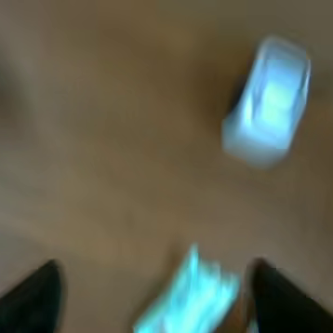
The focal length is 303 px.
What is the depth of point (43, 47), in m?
0.417
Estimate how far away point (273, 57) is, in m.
0.448
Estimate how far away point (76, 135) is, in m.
0.405
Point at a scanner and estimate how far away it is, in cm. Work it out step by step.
Position in the image: (269, 97)
Edges: (240, 89), (301, 118)
Span in pixels = sqrt((301 - 240)**2 + (118 - 89)**2) = 68 px
True span ~ 10.0 cm
Distance = focal length * true span / span in pixels = 303 * 10.0 / 68 = 44.6 cm
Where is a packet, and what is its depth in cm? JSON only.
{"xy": [190, 293], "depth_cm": 39.8}
